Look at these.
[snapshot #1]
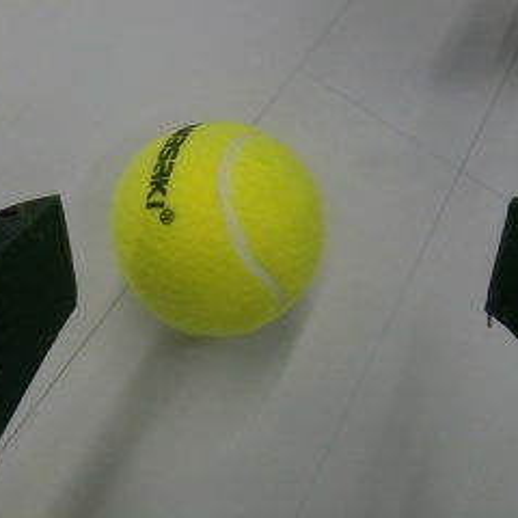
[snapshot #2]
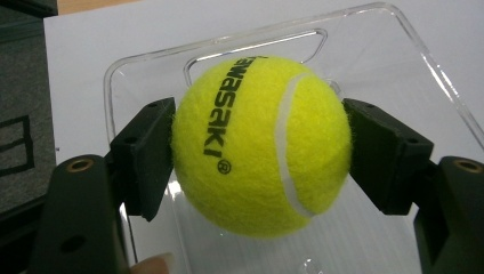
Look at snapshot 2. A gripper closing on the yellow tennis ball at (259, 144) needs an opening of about seven centimetres.
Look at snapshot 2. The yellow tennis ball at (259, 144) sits eight centimetres from the camera.
